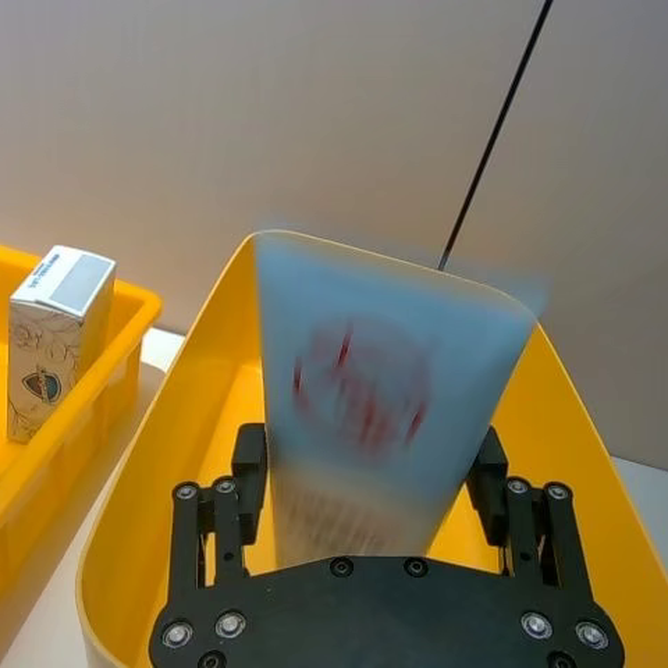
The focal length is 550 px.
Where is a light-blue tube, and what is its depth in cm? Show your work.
Location: (376, 368)
Edges: (265, 399), (508, 379)
Size in the image = √((508 - 265)² + (399 - 379)²) = 244 px
Physical size ≈ 6.8 cm
Depth = focal length × physical size / size in the image = 550 × 6.8 / 244 = 15.3 cm
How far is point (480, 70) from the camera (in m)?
0.326
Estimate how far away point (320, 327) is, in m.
0.146
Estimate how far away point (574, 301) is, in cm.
39.8
